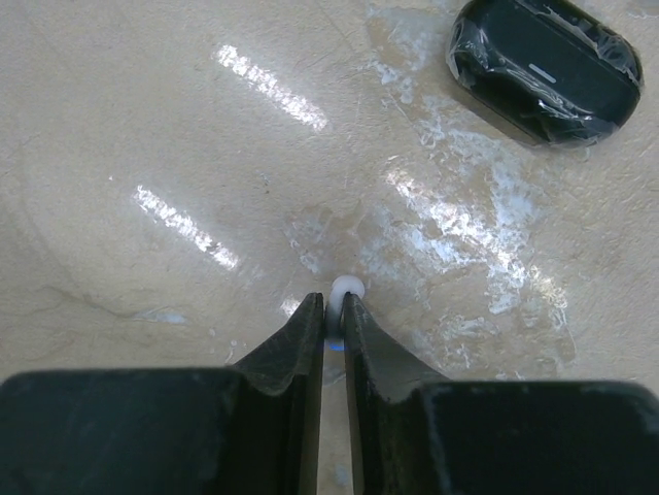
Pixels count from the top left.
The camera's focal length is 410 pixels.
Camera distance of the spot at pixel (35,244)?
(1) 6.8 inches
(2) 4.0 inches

1

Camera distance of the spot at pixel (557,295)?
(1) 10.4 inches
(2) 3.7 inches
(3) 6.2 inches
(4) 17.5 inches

3

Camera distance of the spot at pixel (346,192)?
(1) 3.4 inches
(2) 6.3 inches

2

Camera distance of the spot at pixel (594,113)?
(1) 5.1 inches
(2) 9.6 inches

1

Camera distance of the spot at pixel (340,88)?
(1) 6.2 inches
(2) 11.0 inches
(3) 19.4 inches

1

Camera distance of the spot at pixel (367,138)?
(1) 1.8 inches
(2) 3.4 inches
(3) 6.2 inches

3

